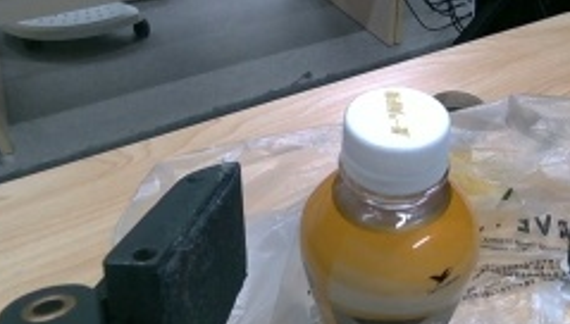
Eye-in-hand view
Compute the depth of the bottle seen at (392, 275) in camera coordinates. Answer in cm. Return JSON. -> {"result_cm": 14.5}
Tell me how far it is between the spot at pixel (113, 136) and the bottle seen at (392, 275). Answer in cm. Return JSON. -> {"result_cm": 140.1}
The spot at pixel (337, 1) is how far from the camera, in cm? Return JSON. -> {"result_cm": 196.0}
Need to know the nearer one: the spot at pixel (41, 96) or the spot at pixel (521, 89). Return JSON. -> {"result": "spot at pixel (521, 89)"}
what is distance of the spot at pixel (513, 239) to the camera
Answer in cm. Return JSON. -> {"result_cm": 28.6}
